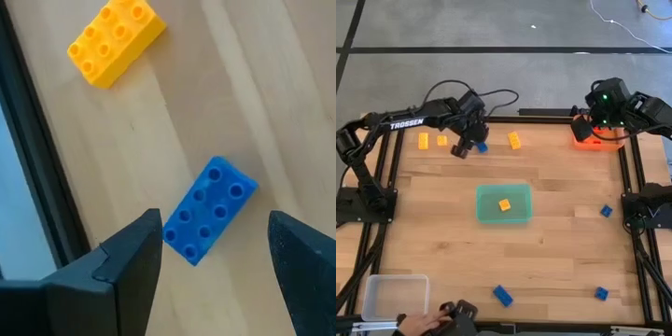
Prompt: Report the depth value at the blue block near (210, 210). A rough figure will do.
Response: Somewhere near 18 centimetres.

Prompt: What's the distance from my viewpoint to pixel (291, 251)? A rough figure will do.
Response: Somewhere near 8 centimetres.

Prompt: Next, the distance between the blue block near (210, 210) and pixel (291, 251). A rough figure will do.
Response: Best guess: 10 centimetres.

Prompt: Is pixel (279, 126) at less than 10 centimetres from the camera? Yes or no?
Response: No.

